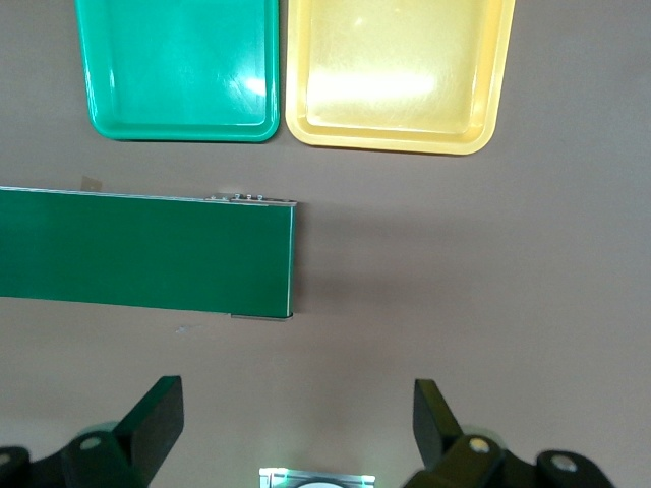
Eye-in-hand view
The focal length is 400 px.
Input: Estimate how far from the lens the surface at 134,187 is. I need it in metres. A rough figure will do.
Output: Approximately 0.56 metres.
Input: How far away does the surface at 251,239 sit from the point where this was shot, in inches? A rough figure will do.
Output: The depth is 20 inches.
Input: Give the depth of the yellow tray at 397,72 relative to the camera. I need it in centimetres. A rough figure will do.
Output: I'd estimate 50 centimetres.
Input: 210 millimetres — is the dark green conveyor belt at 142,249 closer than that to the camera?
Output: No.
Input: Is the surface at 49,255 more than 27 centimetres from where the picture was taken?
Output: Yes.
